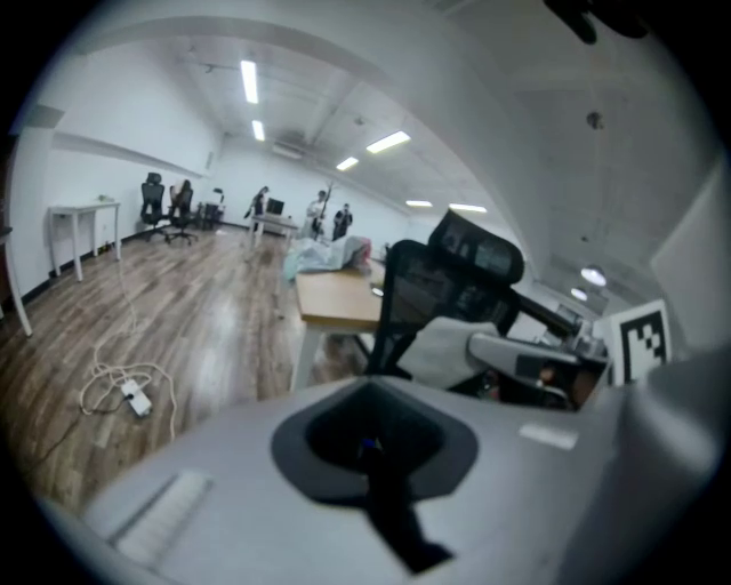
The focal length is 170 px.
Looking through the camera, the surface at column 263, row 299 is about 1.73 meters away.
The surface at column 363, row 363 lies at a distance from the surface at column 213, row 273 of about 2.18 meters.
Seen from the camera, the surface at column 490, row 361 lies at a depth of 0.13 meters.
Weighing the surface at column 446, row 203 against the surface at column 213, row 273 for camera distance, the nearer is the surface at column 213, row 273.
